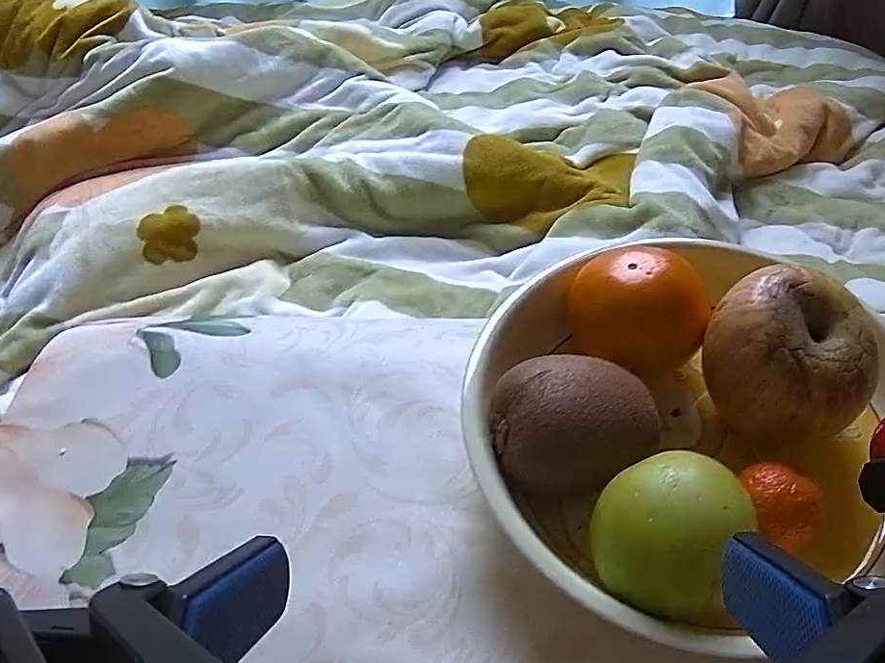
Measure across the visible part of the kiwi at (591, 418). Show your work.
True span ~ 6.0 cm
Opposite edges: (492, 446), (654, 402)
Apparent span = sqrt((654 - 492)**2 + (446 - 402)**2) = 168 px
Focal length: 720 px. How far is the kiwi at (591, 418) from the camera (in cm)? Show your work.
Depth = focal length * true span / apparent span = 720 * 6.0 / 168 = 25.7 cm
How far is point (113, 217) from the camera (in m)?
0.624
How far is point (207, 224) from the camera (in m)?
0.635
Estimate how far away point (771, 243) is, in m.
0.689
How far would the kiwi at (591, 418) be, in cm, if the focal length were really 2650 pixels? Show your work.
Depth = focal length * true span / apparent span = 2650 * 6.0 / 168 = 94.6 cm
